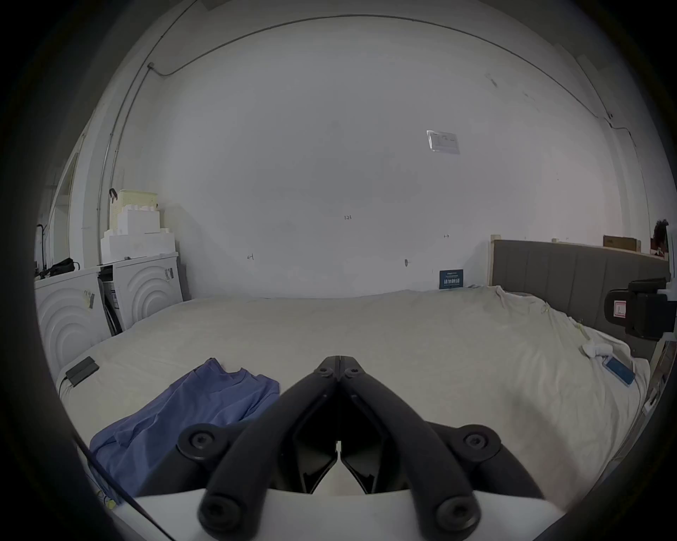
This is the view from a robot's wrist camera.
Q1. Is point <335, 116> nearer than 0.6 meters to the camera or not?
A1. no

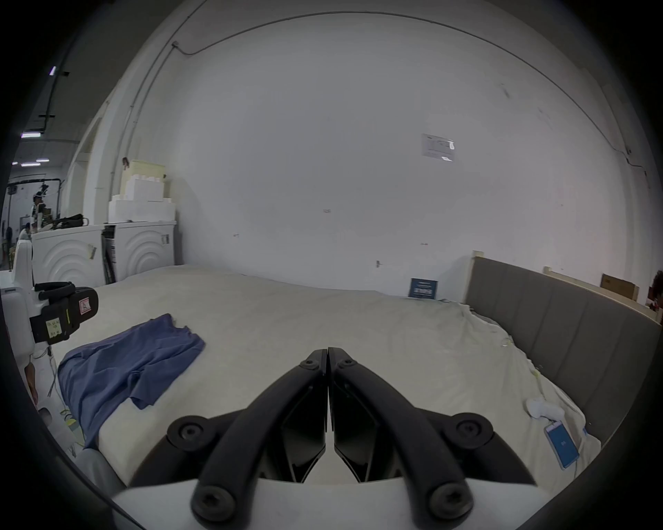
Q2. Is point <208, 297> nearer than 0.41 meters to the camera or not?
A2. no

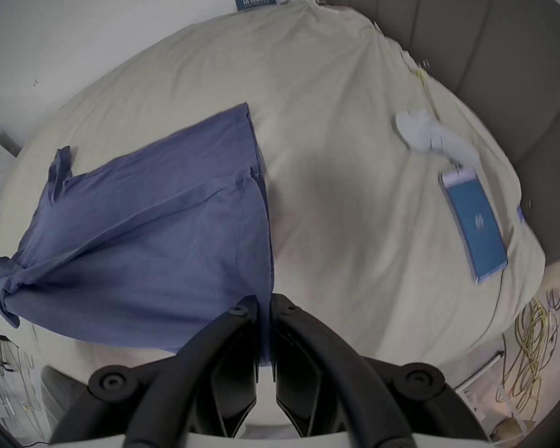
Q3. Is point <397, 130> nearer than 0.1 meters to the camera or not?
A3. no

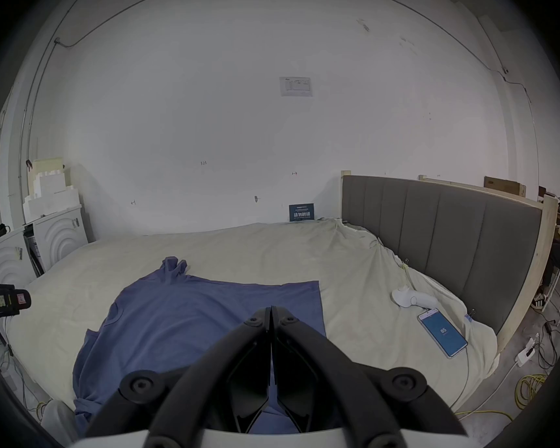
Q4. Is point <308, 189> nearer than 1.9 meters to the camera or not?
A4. yes

